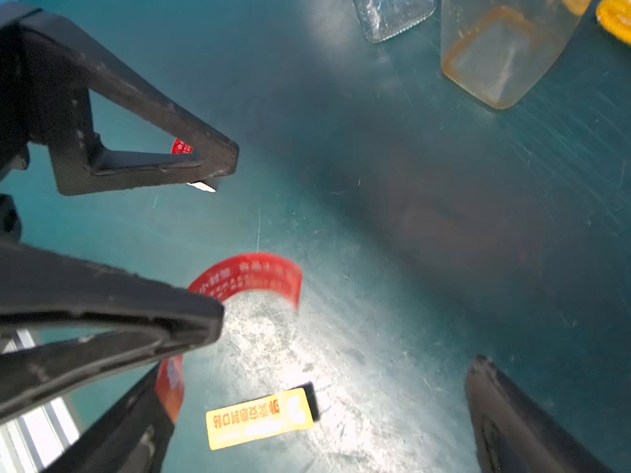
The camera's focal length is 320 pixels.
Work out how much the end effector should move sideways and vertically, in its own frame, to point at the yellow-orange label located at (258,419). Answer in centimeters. left by 3.7 / down by 12.3
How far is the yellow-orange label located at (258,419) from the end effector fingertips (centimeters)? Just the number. 14.3
